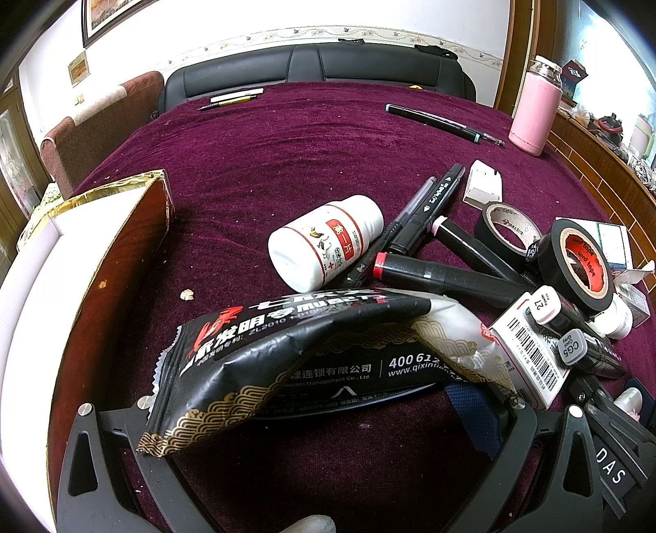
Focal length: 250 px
The black snack packet @ (x=295, y=361) is the target; the vertical direction the white pill bottle @ (x=328, y=242) needs to travel in the image is down.
the depth move for the black snack packet @ (x=295, y=361) to reach the white pill bottle @ (x=328, y=242), relative to the camera, is farther
